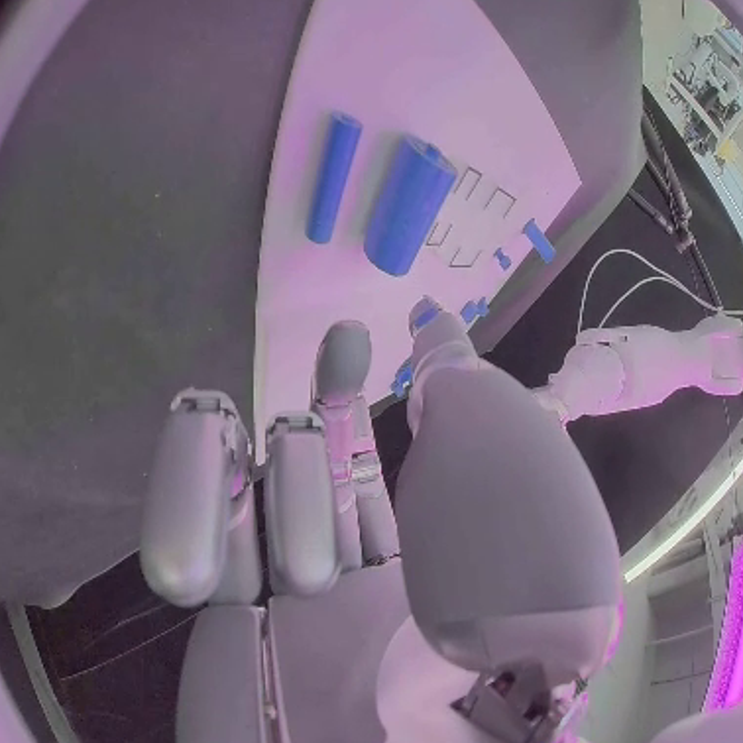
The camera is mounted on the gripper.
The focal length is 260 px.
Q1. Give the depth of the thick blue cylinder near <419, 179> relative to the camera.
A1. Around 11.0 centimetres.

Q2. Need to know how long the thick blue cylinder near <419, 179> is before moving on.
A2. Around 6.3 centimetres.

